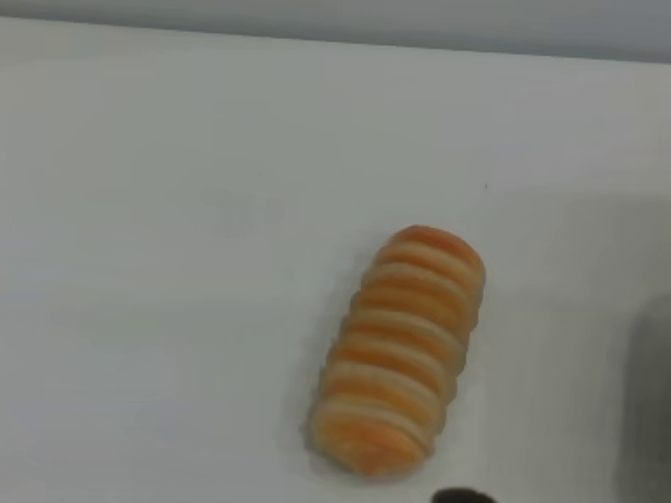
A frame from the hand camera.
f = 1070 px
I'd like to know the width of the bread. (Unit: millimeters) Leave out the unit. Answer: 62
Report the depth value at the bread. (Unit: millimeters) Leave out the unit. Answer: 515
